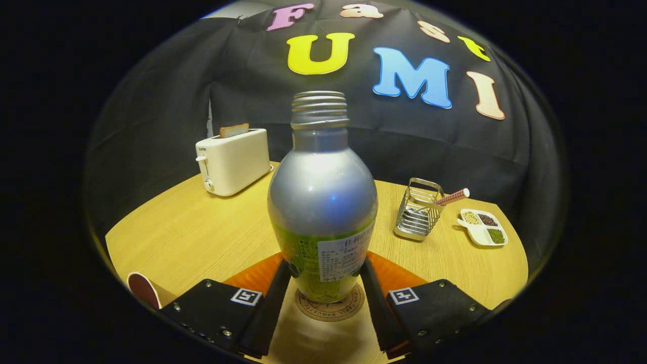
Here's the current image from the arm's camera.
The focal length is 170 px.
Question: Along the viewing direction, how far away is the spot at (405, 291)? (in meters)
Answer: 0.068 m

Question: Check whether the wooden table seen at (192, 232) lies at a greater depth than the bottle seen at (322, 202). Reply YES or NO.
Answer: YES

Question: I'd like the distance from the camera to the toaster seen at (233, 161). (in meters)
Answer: 0.394 m

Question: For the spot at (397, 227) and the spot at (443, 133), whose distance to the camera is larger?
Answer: The spot at (443, 133)

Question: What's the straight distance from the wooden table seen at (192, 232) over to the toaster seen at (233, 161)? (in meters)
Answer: 0.243 m

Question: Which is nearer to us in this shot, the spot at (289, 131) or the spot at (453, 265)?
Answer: The spot at (453, 265)

